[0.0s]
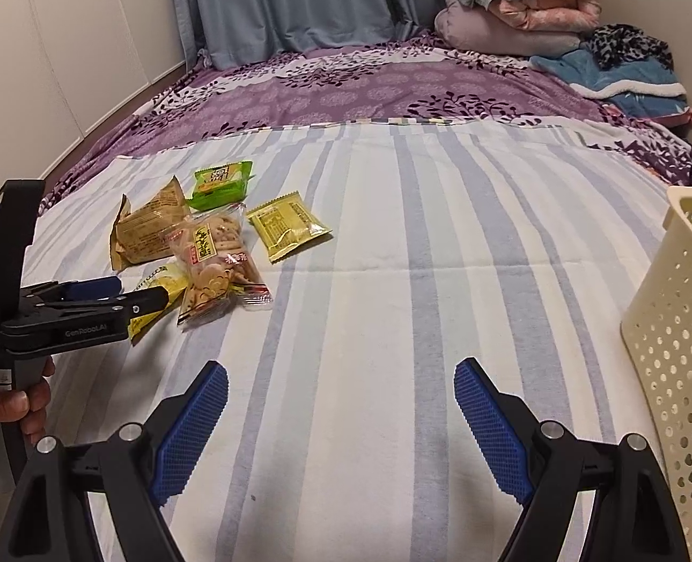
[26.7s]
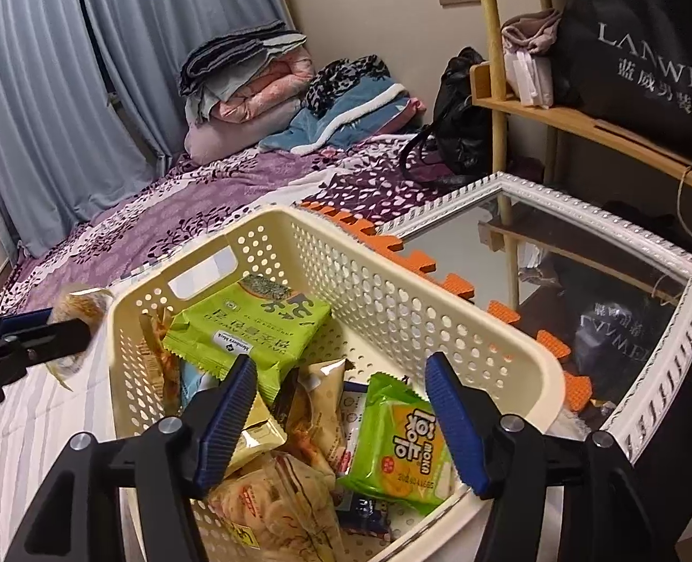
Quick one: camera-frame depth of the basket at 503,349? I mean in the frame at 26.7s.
about 14.1 cm
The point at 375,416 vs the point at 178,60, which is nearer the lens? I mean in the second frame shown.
the point at 375,416
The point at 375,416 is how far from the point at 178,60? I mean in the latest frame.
about 182.5 cm
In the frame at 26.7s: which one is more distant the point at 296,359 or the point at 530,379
the point at 296,359
